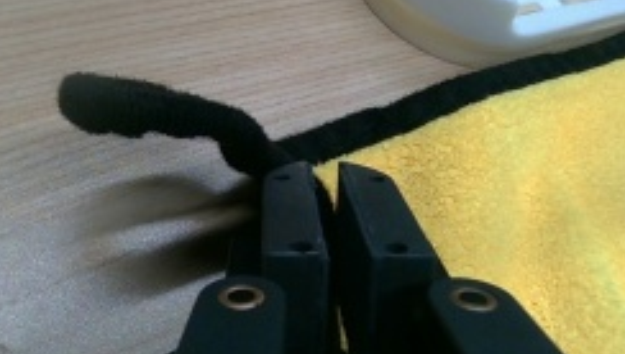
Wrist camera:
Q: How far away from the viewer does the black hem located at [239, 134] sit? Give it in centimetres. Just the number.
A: 9.6
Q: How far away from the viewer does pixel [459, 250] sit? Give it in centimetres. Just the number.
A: 10.8
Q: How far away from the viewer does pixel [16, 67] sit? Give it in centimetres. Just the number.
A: 12.0
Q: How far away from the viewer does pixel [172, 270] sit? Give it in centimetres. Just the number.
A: 10.7
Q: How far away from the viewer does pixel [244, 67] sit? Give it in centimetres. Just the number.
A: 14.2
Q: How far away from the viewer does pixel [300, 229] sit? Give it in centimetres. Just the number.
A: 8.2
